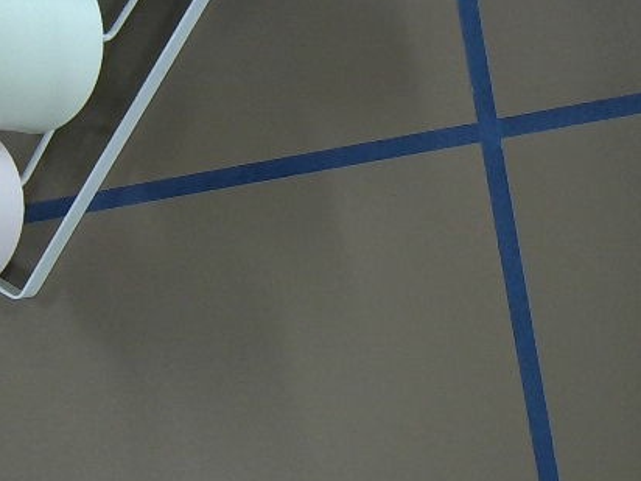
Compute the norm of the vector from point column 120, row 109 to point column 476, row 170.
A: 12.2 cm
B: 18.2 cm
B

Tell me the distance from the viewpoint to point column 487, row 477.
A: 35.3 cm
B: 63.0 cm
A

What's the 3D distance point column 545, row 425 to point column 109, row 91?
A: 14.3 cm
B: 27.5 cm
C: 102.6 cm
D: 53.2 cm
B

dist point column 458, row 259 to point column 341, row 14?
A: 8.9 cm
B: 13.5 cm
B

